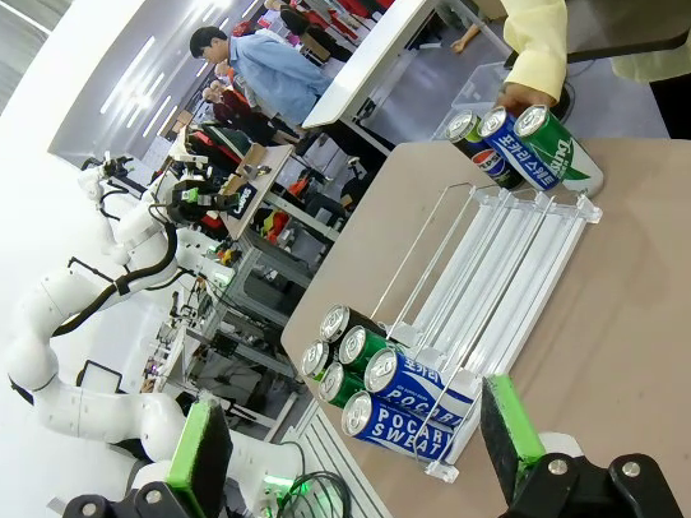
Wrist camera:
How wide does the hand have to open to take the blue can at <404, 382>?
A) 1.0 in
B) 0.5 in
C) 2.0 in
C
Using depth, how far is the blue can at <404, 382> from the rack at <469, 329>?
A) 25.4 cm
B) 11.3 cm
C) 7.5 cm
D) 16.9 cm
D
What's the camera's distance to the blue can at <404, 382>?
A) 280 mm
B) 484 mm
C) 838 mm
B
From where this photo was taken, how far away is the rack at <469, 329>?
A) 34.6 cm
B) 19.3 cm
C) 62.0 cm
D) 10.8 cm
C
